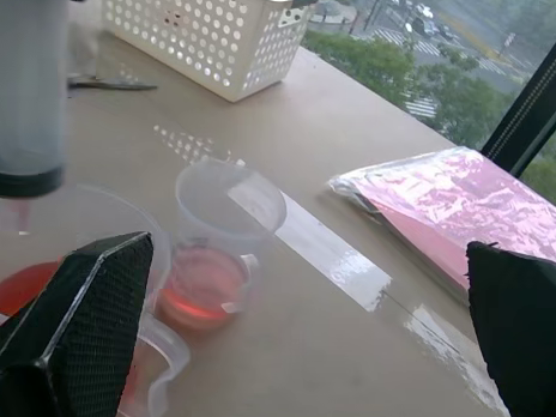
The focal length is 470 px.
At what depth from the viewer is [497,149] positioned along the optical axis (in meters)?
0.972

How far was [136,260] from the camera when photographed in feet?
0.301

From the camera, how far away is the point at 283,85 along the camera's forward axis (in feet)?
2.168

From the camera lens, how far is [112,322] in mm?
77

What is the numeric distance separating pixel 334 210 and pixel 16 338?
418 millimetres

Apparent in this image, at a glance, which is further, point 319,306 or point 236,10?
point 236,10

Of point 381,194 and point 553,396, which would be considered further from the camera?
point 381,194

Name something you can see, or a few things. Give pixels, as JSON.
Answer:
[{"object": "smaller clear cup", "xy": [216, 239]}, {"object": "little red liquid", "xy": [200, 292]}]

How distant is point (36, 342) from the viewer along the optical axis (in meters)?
0.059

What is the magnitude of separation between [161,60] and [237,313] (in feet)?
1.266

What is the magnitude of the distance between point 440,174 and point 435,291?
0.196 metres

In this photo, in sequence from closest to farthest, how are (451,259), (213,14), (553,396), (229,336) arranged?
1. (553,396)
2. (229,336)
3. (451,259)
4. (213,14)

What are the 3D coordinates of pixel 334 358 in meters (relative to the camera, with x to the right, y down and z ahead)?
(0.039, 0.104, 0.323)

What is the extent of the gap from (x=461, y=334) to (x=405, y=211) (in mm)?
136

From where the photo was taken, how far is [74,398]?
2.49 inches

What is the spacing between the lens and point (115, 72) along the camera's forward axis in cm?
54.3

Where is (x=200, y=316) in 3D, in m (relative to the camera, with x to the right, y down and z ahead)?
(-0.051, 0.073, 0.311)

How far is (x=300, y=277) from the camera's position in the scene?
380 mm
